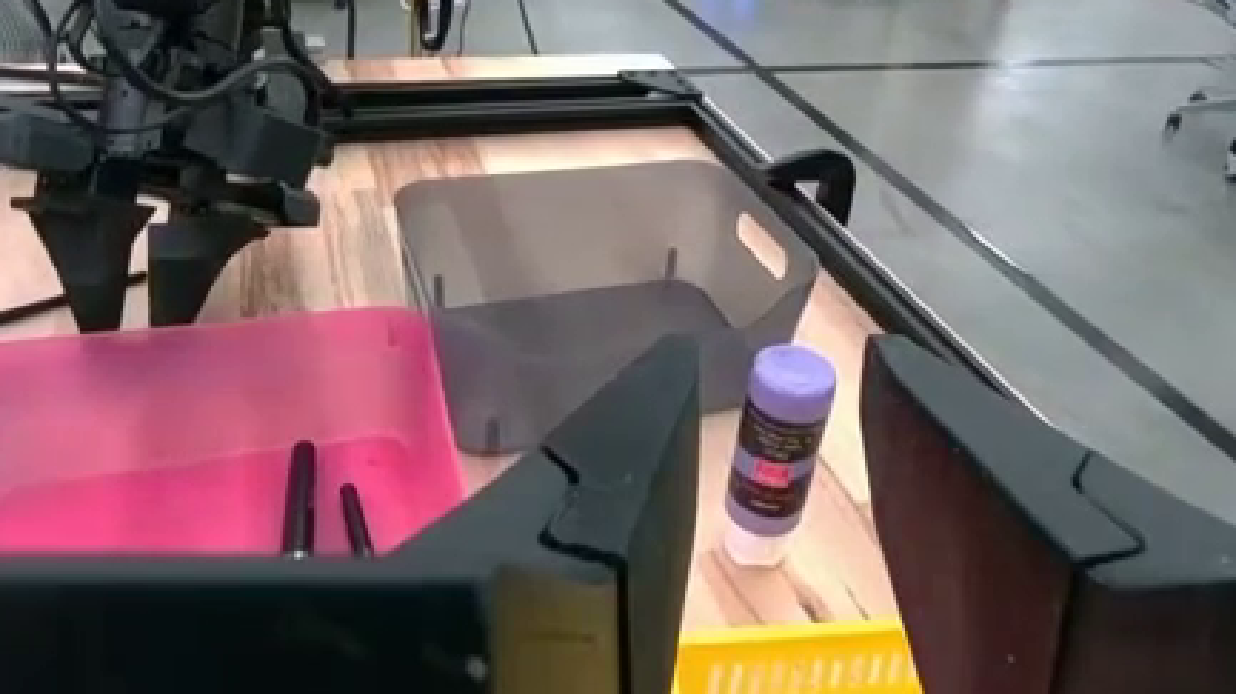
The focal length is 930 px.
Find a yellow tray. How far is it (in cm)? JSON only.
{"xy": [769, 675], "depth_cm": 30.6}
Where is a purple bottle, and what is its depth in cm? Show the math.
Position in the image: (794, 378)
Edge pixels: (737, 447), (814, 465)
Size in pixels = √((814 - 737)² + (465 - 447)²) = 79 px
True size ≈ 3.1 cm
Depth = focal length · true size / size in pixels = 930 · 3.1 / 79 = 36.5 cm
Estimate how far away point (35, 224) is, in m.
0.43
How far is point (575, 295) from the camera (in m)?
0.56
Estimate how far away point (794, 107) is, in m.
3.29
